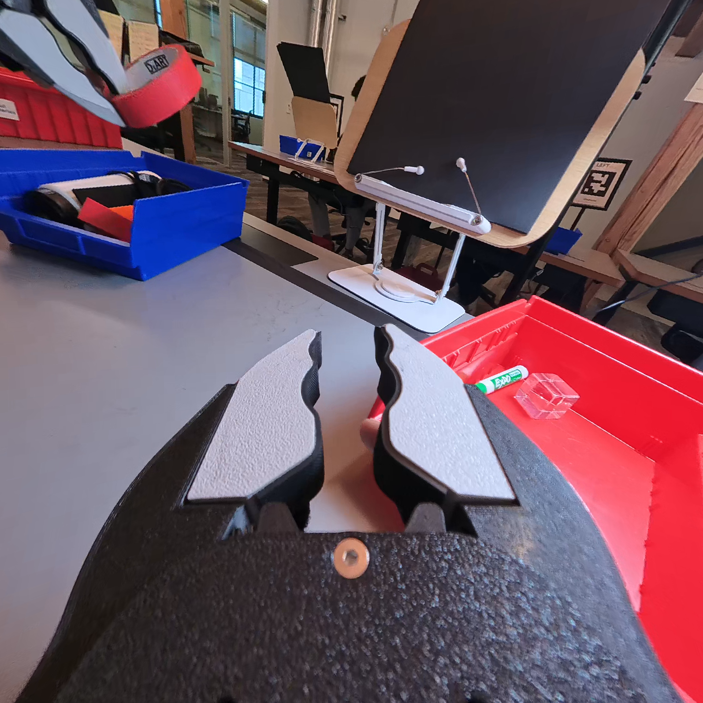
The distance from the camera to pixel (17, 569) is 147 millimetres.
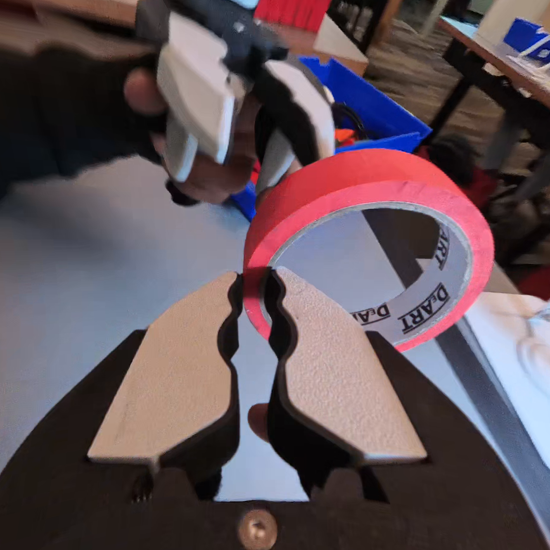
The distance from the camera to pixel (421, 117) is 3096 millimetres.
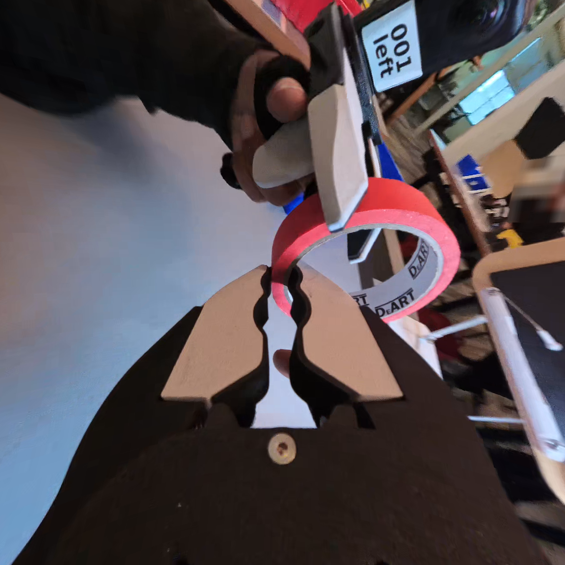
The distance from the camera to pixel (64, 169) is 220 millimetres.
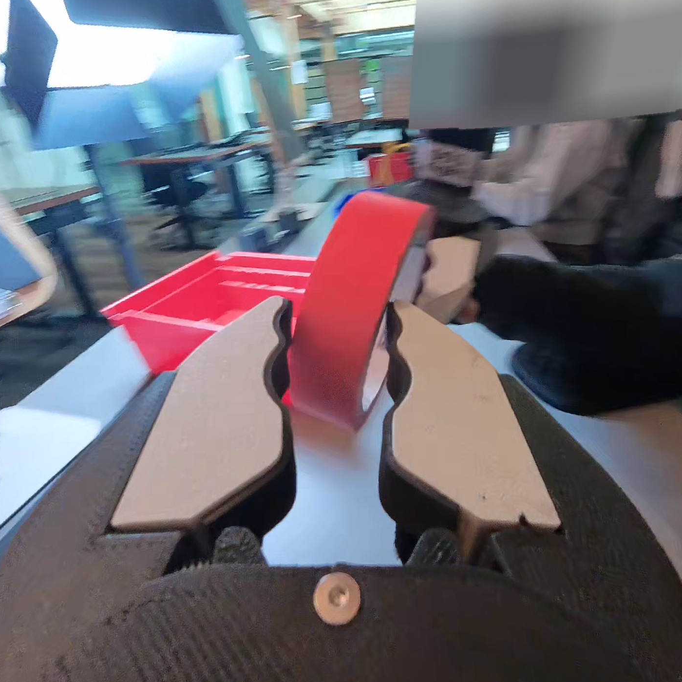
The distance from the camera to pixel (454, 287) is 206 millimetres.
